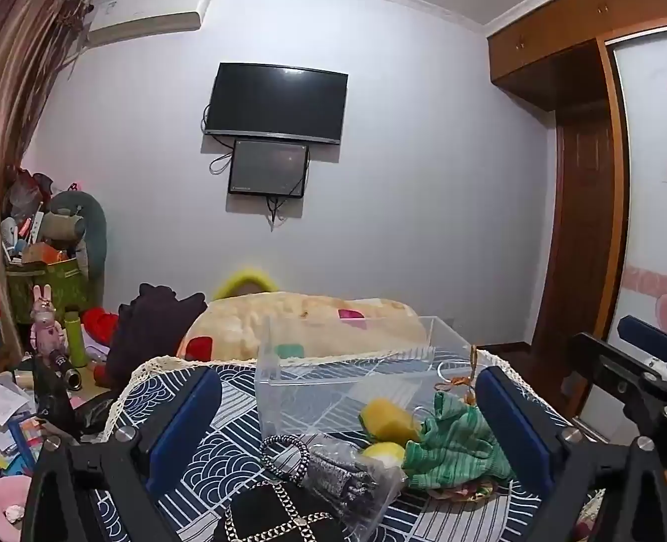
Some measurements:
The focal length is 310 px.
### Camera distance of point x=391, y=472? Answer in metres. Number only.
0.17

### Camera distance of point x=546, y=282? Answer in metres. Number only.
2.01

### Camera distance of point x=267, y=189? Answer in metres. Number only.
1.52

